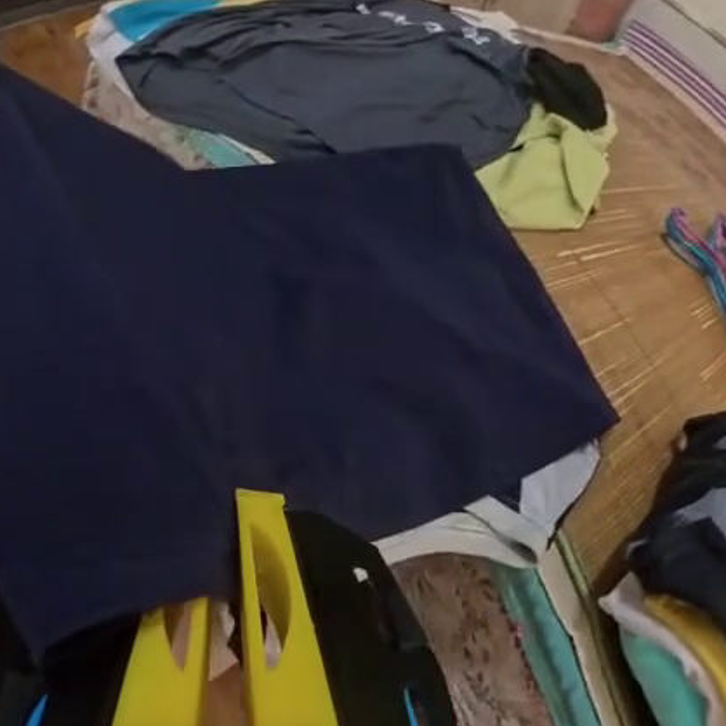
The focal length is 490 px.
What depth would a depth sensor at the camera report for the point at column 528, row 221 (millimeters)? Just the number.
622
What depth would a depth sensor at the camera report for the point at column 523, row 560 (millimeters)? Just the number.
358
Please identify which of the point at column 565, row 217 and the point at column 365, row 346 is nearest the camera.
point at column 365, row 346
